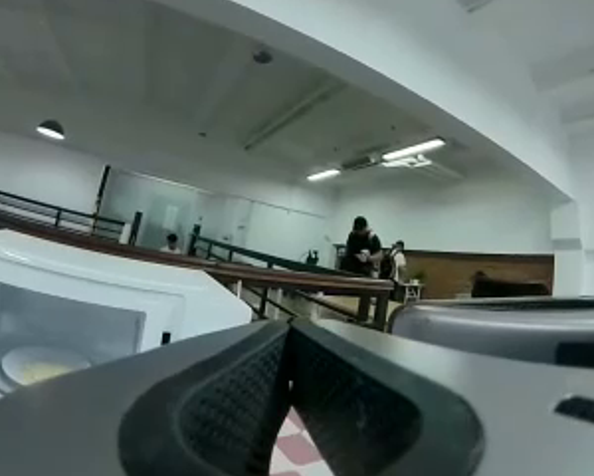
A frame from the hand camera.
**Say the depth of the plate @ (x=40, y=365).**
1.3 feet.

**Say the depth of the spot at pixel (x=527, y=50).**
7.8 feet.

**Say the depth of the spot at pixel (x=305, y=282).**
4.2 feet.

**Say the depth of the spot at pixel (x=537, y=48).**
7.6 feet.

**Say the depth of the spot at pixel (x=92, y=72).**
11.6 feet.

